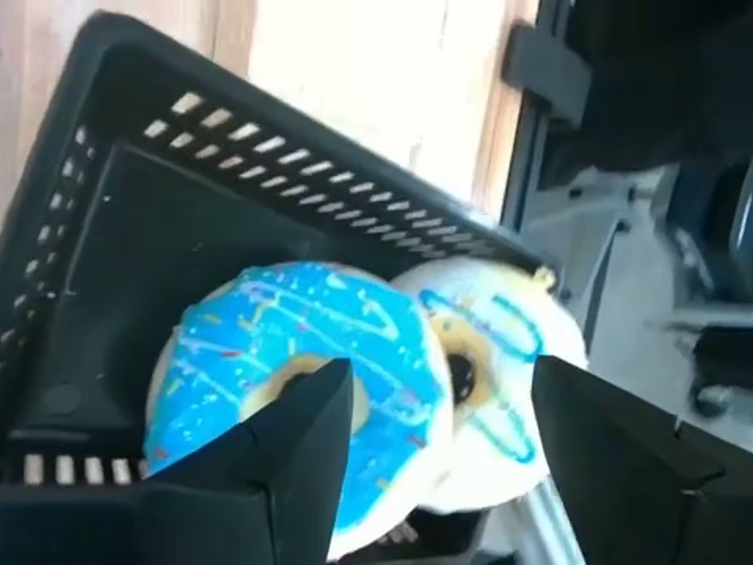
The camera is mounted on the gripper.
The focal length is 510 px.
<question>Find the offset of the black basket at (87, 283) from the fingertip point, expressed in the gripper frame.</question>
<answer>Left: 9.9 cm; up: 0.8 cm; forward: 3.7 cm</answer>
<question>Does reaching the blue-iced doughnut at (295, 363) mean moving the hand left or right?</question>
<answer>Left</answer>
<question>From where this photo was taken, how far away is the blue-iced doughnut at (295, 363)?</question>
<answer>13.8 cm</answer>
